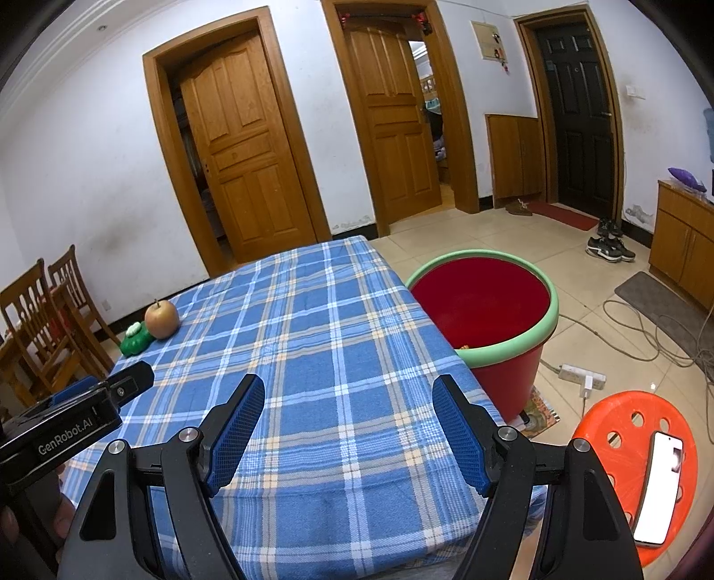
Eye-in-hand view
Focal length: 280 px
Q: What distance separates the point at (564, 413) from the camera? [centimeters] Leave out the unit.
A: 61
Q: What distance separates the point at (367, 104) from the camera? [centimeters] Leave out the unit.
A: 175
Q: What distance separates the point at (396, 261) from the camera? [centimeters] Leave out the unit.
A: 171
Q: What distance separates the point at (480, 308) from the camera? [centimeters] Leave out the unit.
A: 48
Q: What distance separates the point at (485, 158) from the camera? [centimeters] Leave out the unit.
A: 194
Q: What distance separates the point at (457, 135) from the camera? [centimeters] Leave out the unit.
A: 187
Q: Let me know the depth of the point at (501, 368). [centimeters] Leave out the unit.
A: 28
